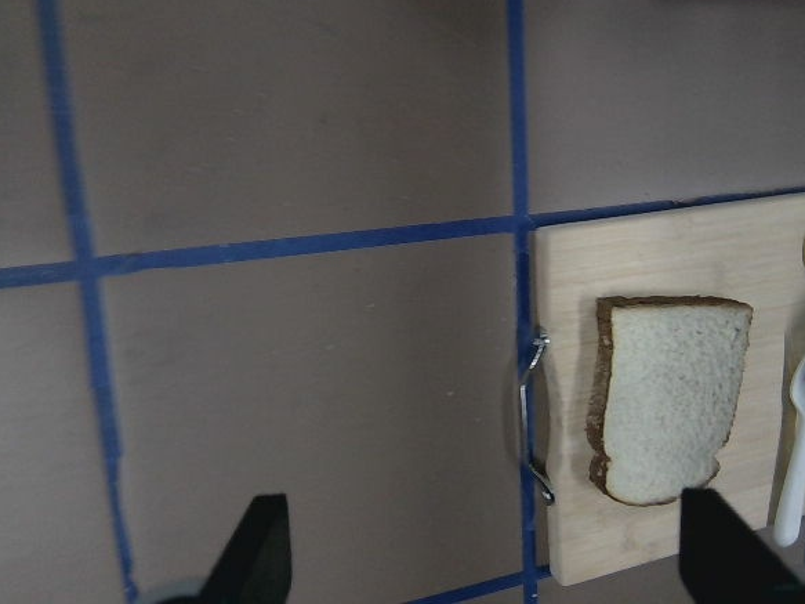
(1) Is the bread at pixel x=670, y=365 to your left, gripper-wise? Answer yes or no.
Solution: No
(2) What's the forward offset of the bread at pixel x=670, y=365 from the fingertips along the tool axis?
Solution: Still 9.5 in.
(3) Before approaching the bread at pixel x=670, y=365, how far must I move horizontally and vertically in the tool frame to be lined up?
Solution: Shift 5.4 in to the right and 1.1 in down.
